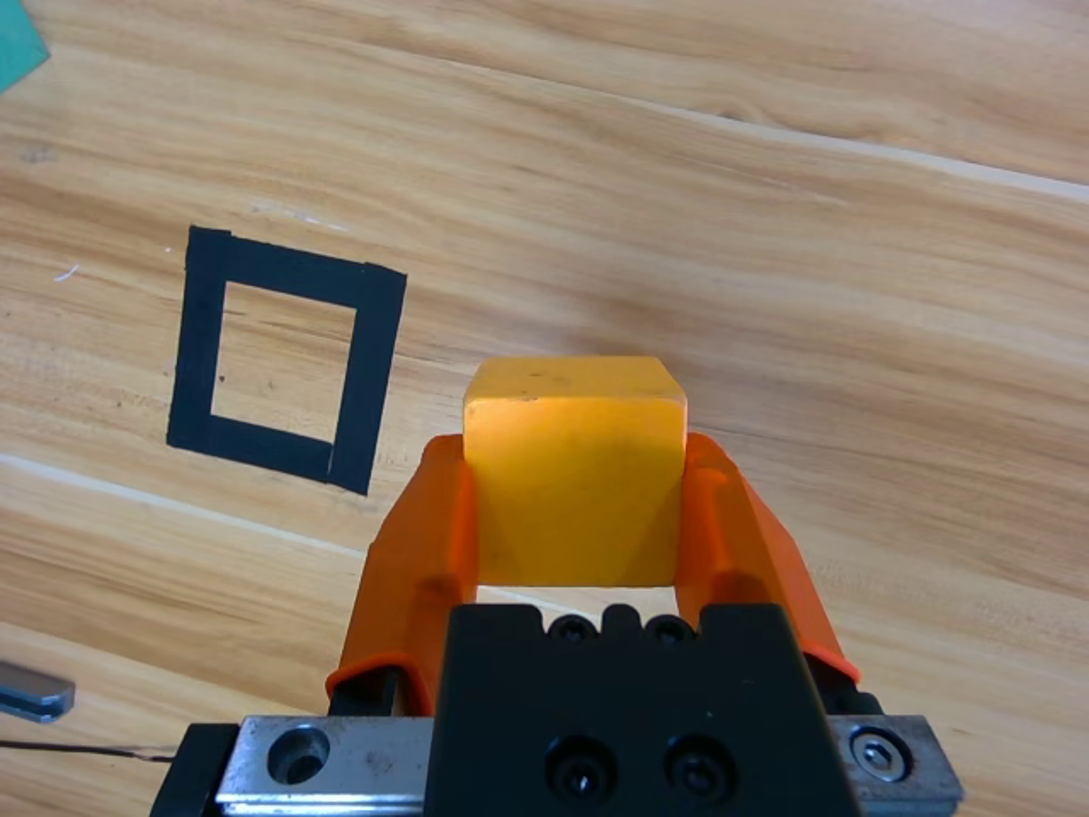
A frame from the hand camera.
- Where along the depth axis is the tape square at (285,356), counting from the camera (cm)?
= 30.0
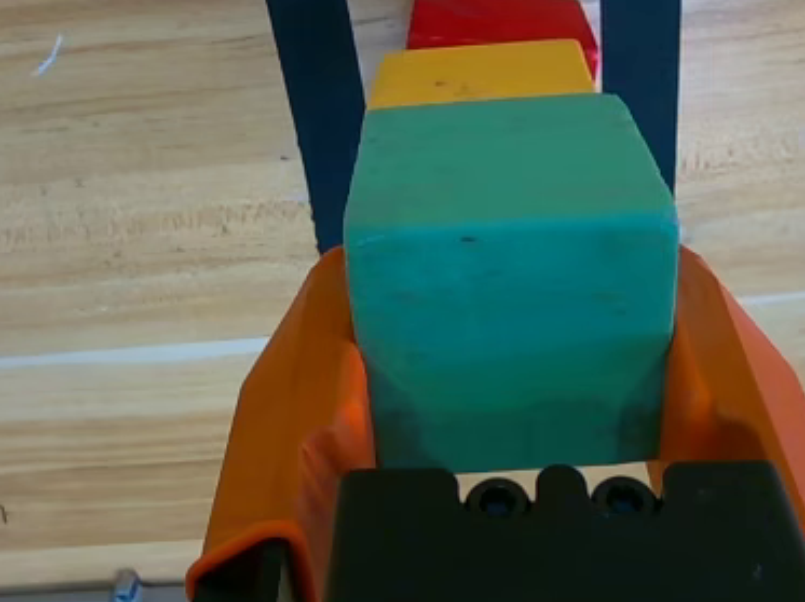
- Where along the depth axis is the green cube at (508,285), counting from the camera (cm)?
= 10.8
